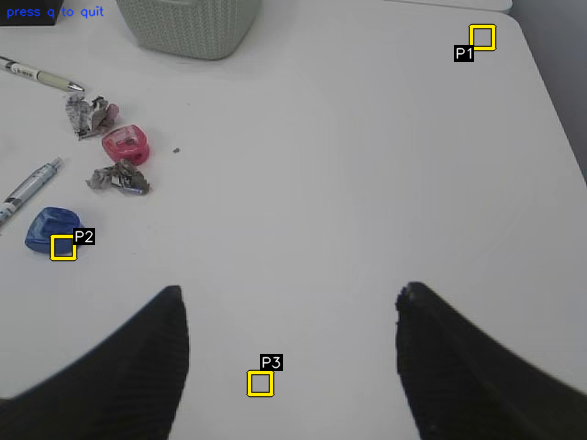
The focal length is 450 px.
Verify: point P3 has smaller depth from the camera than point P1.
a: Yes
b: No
a: Yes
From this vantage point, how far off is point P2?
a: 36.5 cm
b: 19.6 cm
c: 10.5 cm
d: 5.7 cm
a: 36.5 cm
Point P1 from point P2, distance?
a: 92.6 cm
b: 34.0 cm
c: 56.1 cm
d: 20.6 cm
c: 56.1 cm
